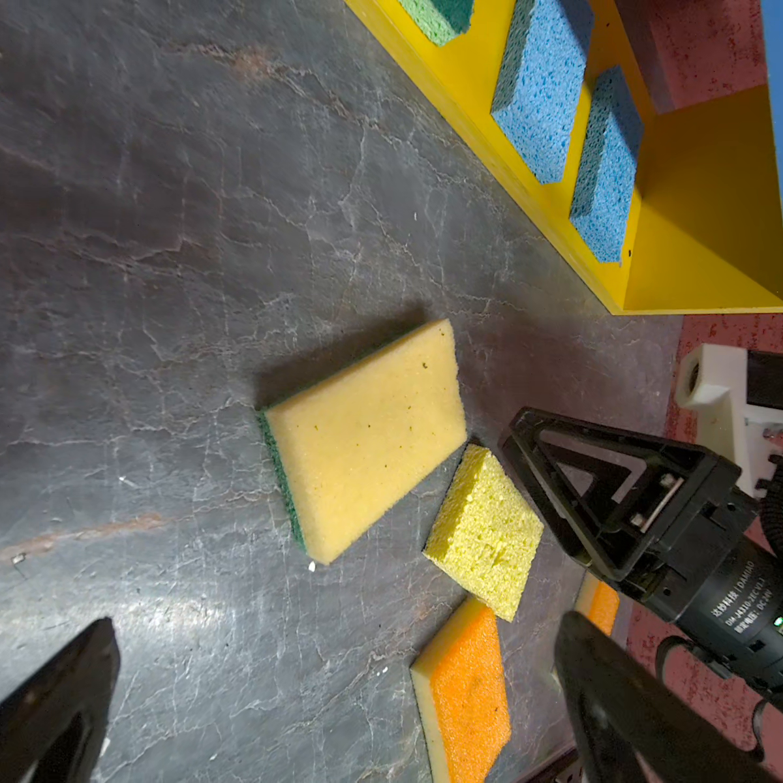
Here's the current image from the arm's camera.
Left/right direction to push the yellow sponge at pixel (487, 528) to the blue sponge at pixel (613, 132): right.
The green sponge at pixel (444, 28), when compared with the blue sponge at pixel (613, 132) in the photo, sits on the left.
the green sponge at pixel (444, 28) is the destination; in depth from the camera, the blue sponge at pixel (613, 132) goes closer
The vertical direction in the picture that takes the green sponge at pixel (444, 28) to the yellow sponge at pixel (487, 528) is down.
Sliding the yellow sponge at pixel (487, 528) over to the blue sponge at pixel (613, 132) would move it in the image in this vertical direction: up.
